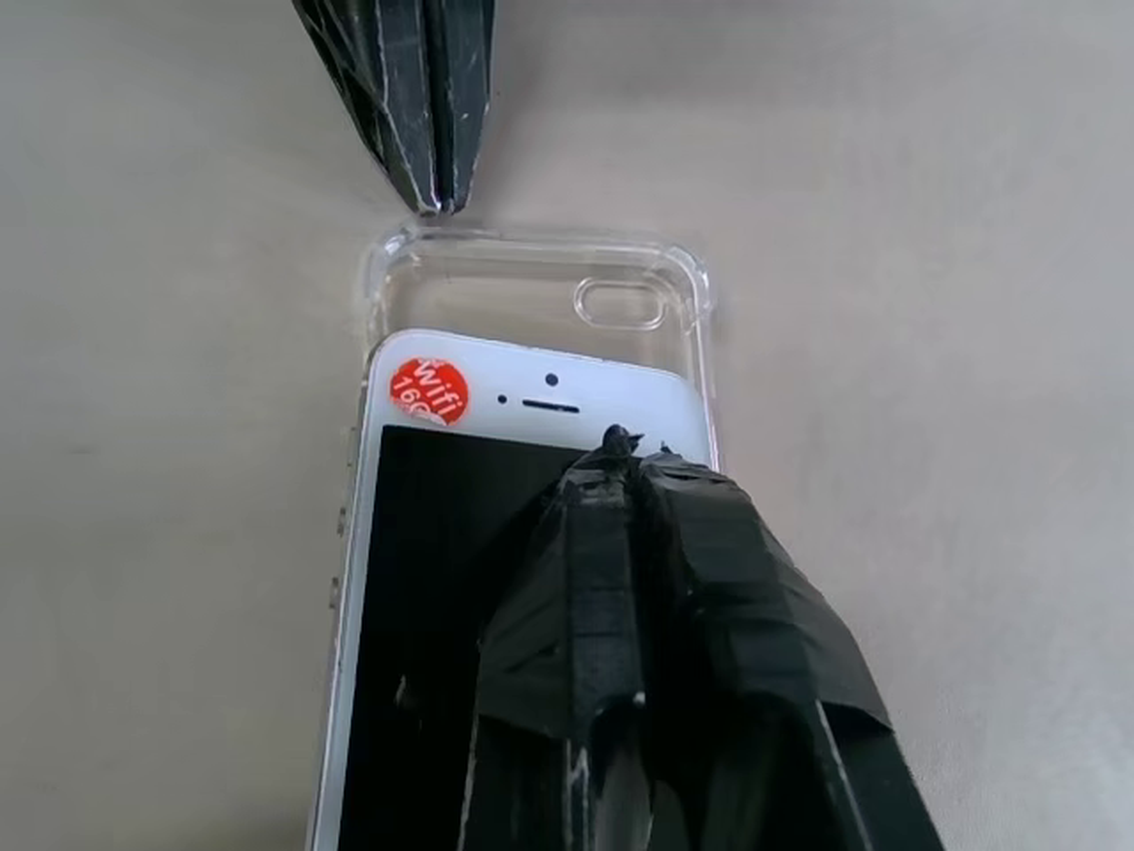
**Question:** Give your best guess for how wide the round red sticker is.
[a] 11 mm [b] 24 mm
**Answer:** a

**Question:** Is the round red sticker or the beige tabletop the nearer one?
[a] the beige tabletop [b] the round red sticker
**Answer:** b

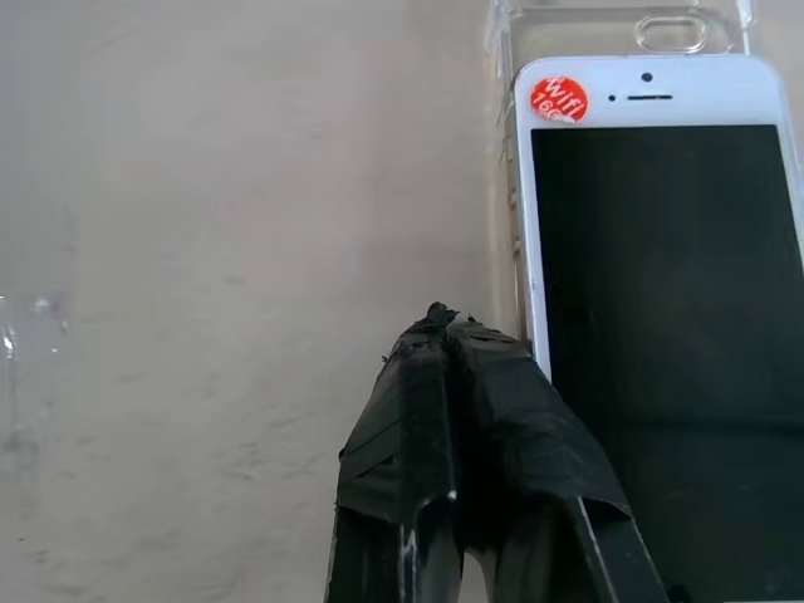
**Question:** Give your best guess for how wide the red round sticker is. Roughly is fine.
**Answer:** 12 mm

